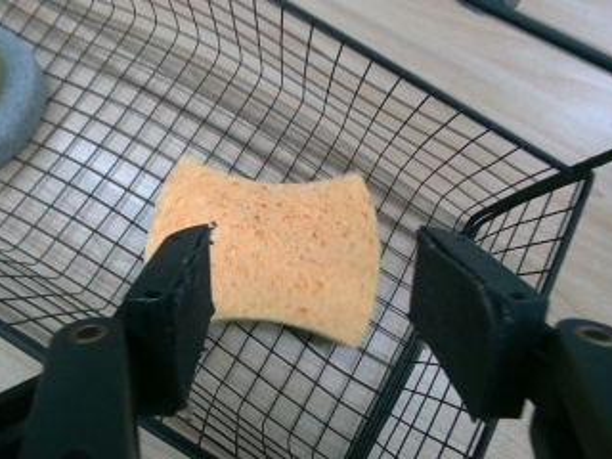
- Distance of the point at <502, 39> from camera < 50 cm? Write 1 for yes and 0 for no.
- 1
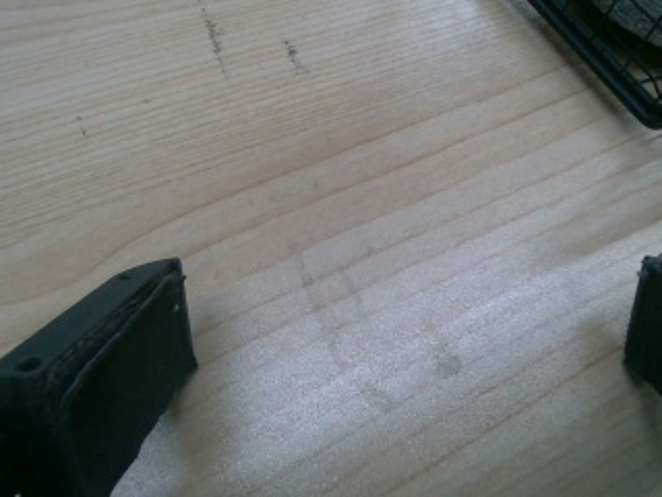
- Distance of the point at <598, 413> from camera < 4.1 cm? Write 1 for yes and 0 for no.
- 0
